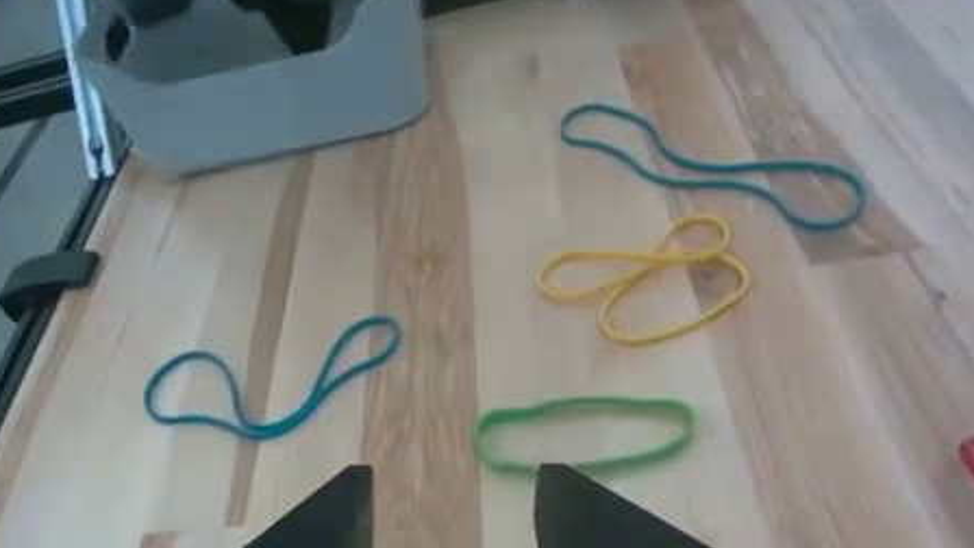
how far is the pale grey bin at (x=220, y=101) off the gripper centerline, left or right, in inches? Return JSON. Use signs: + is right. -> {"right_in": -4.0}
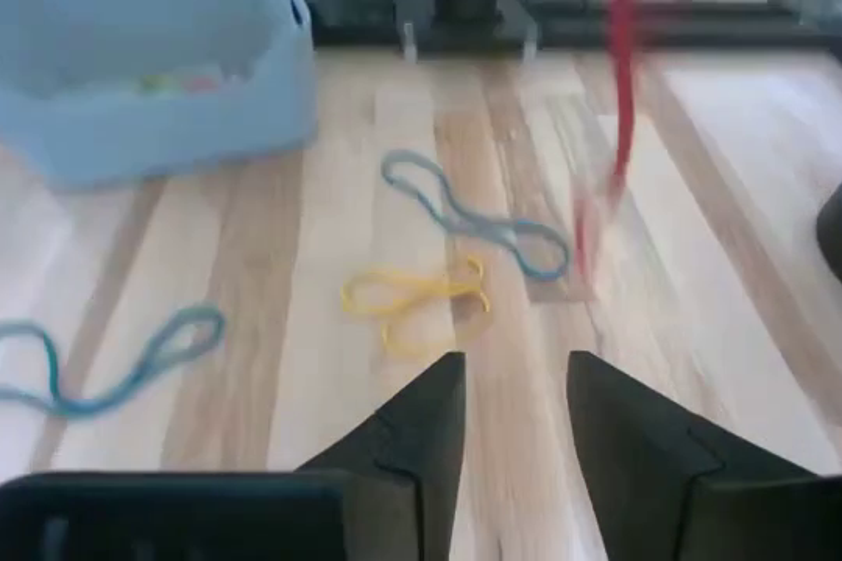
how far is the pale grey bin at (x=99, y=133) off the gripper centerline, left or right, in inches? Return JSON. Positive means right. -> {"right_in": -9.0}
